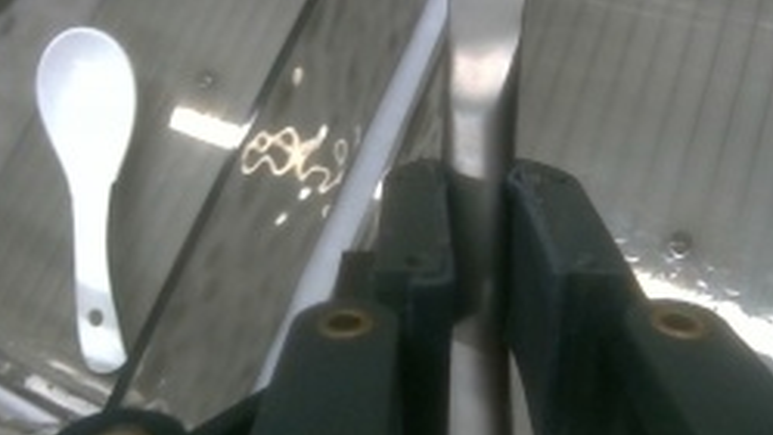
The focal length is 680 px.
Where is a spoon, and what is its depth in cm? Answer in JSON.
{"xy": [85, 69], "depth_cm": 26.9}
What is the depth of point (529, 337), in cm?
8.1
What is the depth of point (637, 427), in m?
0.065
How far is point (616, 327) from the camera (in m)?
0.070
